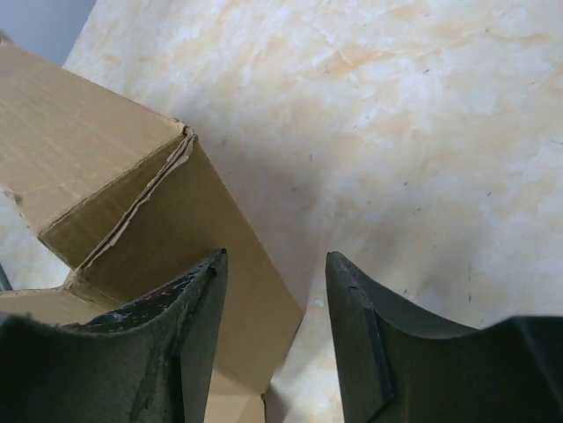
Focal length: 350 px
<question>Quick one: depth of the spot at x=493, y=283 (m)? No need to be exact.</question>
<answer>0.21</answer>
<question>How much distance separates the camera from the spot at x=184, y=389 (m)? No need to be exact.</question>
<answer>0.08</answer>
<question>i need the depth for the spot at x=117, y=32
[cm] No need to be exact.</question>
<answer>54</answer>
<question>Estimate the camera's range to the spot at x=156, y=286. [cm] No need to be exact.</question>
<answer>14</answer>
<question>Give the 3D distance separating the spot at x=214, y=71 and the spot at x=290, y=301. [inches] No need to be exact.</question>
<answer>11</answer>
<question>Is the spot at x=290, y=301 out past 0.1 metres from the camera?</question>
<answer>Yes.</answer>
